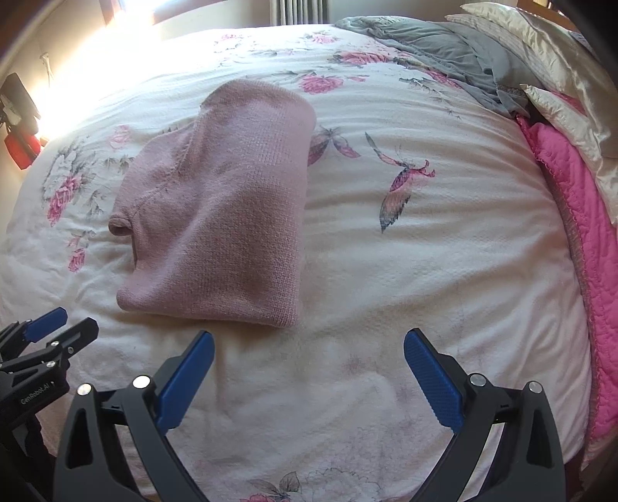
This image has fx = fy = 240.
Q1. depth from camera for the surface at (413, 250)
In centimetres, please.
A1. 24.0 centimetres

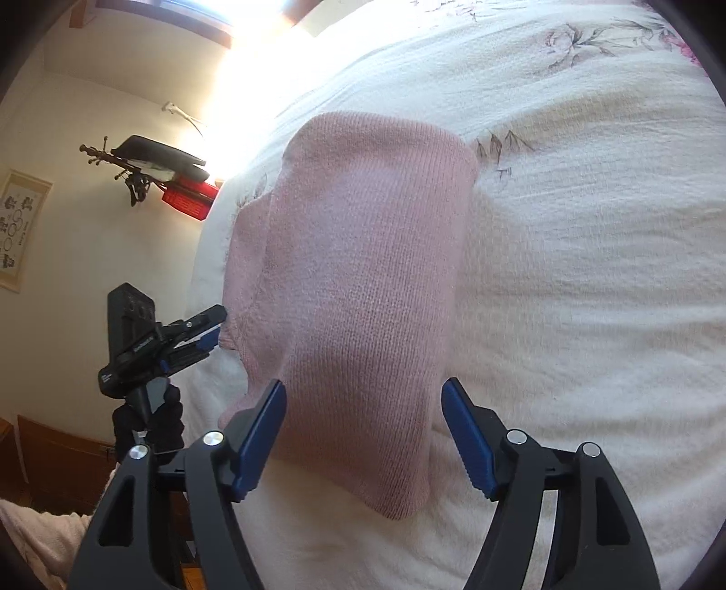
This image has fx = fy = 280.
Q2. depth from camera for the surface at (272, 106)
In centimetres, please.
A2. 56.2 centimetres

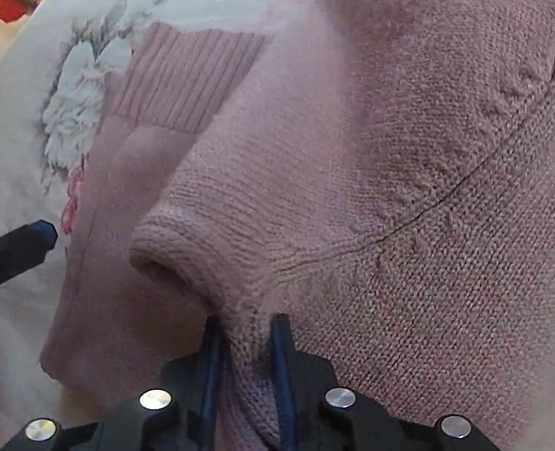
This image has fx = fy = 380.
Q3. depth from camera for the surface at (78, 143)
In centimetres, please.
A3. 29.7 centimetres

